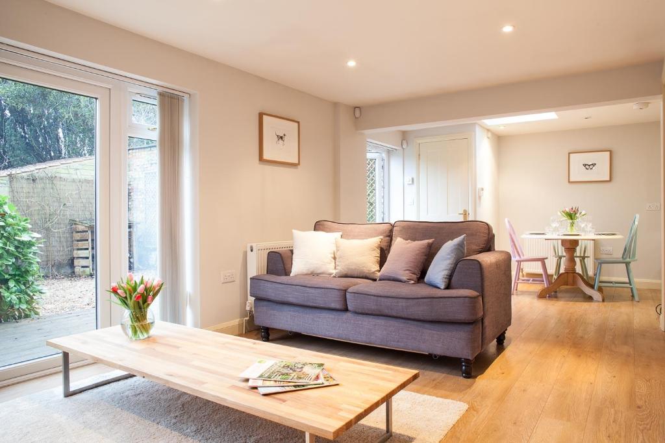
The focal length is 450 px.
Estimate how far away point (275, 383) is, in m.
1.752
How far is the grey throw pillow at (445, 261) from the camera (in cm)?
308.4
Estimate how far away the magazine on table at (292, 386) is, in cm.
173.3
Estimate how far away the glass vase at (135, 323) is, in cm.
240.4
